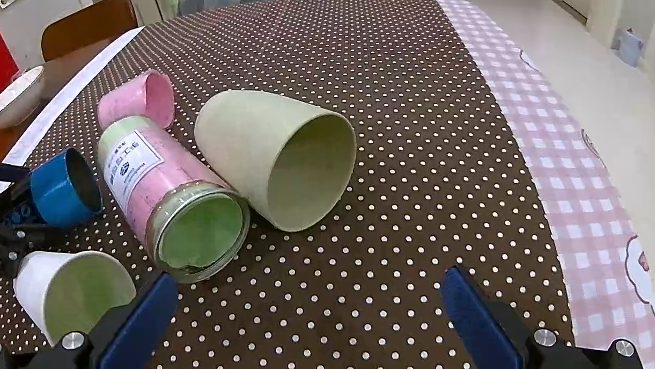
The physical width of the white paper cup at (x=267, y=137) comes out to 2.6 inches.
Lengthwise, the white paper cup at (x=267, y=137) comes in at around 4.4 inches.
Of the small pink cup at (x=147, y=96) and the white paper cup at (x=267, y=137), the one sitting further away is the small pink cup.
